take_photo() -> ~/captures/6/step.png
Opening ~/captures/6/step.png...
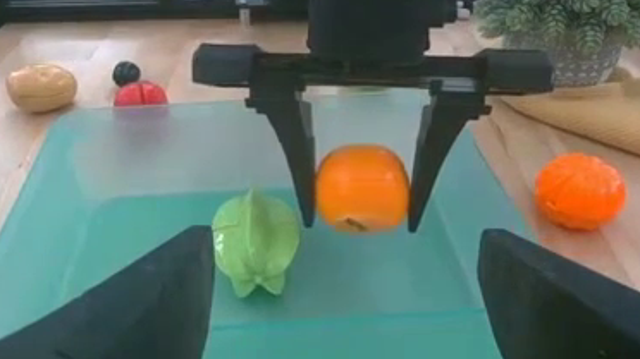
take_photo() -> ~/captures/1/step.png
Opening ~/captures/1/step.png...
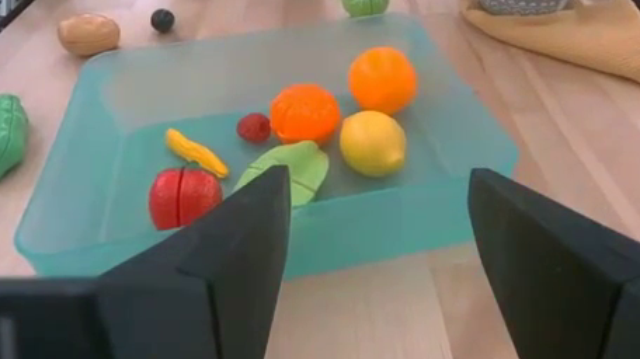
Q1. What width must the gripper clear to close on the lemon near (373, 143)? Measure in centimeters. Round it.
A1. 4 cm.

